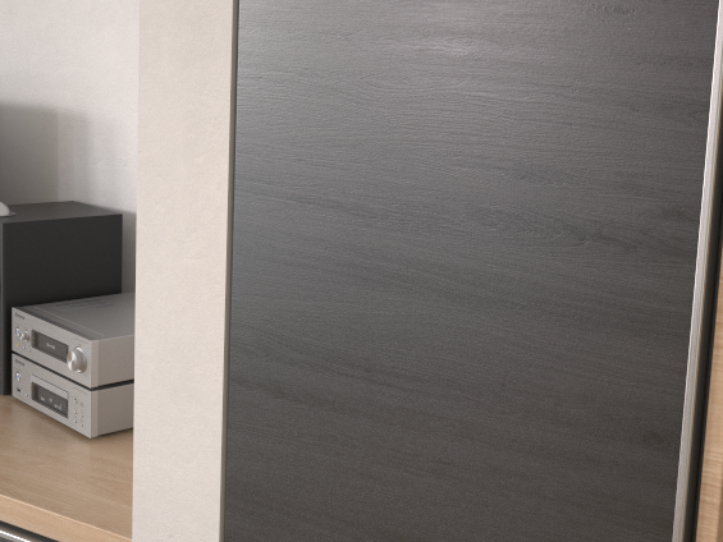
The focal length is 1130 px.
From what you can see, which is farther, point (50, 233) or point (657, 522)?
point (50, 233)

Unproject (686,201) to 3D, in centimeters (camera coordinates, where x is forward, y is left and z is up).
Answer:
(109, -32, 7)

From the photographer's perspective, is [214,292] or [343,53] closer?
[343,53]

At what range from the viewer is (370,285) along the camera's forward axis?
131 cm

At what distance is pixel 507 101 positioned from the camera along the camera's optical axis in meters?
1.18

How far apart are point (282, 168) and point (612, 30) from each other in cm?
44

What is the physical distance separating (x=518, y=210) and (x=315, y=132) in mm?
273

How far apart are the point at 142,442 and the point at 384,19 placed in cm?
67

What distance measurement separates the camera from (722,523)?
1.14 meters

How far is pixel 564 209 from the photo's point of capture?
1.17 meters

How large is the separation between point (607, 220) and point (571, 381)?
177 mm

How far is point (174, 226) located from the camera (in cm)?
146

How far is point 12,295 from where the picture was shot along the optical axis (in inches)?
84.2

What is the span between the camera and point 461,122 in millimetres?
1217

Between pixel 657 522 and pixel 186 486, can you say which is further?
pixel 186 486

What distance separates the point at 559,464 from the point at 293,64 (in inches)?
21.5

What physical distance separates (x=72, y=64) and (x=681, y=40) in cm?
158

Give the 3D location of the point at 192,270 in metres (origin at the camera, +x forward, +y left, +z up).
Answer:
(1.45, 0.21, 0.00)

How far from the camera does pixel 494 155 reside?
120 cm

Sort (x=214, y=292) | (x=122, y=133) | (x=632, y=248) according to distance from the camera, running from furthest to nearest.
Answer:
(x=122, y=133), (x=214, y=292), (x=632, y=248)

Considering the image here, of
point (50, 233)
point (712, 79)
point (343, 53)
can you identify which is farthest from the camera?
point (50, 233)

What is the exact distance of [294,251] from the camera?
1.36 meters

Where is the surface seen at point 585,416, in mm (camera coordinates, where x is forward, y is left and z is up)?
(1188, -235, -152)
